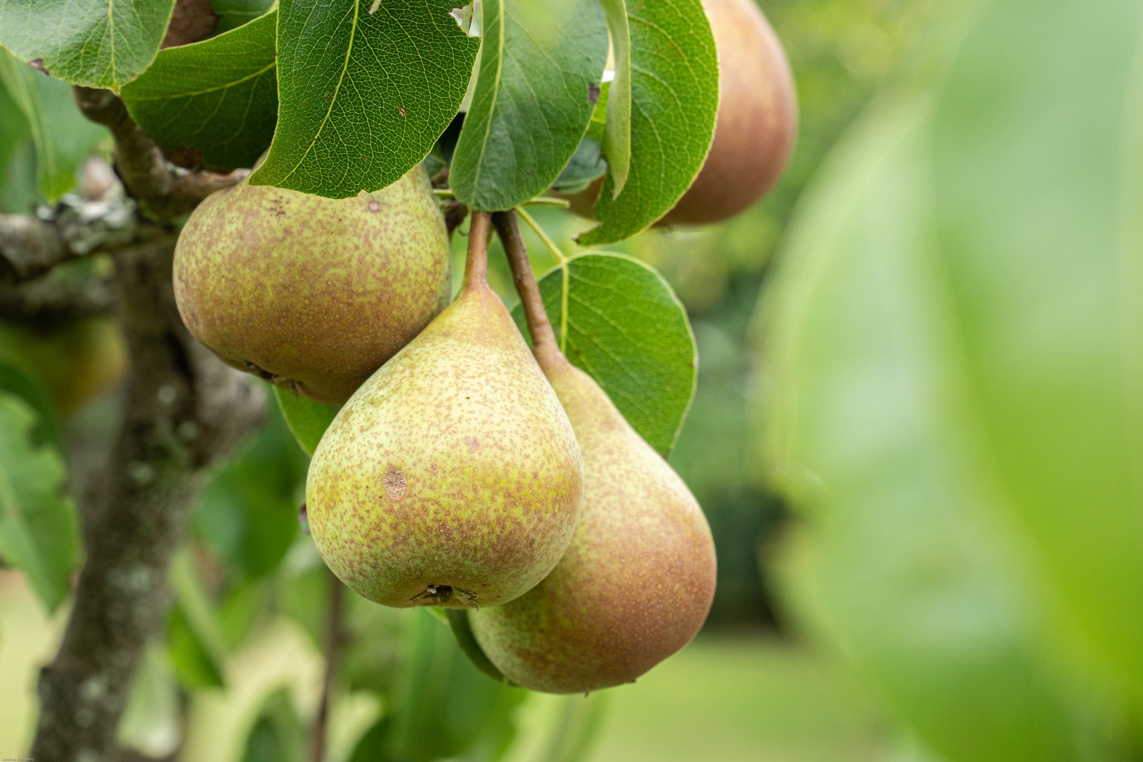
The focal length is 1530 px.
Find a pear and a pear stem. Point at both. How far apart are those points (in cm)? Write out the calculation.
Pear: pixel (606, 555), depth ≈ 34.1 cm
Pear stem: pixel (528, 293), depth ≈ 37.5 cm
Gap across the image ≈ 6.3 cm
Depth gap = 37.5 − 34.1 = 3.4 cm
Straight-line distance = √(gap across the image² + depth gap²) = √(6.3² + 3.4²) = 7.2 cm
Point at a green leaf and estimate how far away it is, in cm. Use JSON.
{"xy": [624, 338], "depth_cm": 40.1}
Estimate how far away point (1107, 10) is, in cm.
19.4
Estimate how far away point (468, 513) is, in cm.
31.0
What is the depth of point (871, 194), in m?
0.196
